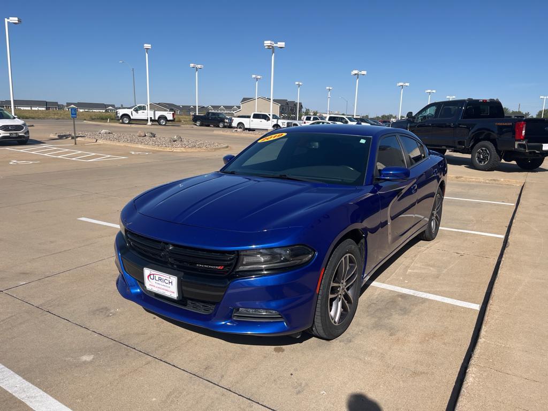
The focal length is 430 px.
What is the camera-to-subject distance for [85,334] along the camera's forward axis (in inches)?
130

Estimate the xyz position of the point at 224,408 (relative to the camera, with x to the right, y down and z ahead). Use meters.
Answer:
(-0.29, 1.18, 2.51)

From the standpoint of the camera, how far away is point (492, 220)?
728cm

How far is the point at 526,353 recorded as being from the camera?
3.02 m

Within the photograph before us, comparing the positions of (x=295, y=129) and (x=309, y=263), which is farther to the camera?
(x=295, y=129)

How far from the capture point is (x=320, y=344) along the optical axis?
10.6ft

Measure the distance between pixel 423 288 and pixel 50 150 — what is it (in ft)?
54.1

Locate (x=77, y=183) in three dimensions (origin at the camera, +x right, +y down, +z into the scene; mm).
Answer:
(-4468, -494, 9820)

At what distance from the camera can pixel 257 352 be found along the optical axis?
3.12 meters

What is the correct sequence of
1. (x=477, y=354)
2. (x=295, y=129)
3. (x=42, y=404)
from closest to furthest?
(x=42, y=404), (x=477, y=354), (x=295, y=129)

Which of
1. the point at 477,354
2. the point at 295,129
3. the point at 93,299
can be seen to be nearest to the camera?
the point at 477,354

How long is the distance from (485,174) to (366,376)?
1164 centimetres

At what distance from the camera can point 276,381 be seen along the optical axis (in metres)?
2.77

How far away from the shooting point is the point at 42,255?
5020 millimetres

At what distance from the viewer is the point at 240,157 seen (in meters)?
4.75

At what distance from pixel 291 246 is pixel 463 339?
5.48ft

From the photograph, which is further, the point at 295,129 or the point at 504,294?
the point at 295,129

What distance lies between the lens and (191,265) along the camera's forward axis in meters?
2.86

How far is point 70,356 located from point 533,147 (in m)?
12.9

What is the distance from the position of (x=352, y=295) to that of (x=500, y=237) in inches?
149

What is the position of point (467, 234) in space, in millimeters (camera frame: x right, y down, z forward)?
(2862, 422, 6359)

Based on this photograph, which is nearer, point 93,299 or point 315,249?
point 315,249

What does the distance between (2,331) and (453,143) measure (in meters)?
13.7
